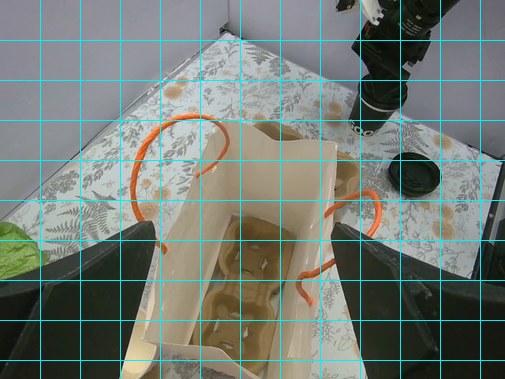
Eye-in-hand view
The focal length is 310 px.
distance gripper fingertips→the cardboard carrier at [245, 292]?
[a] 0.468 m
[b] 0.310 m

b

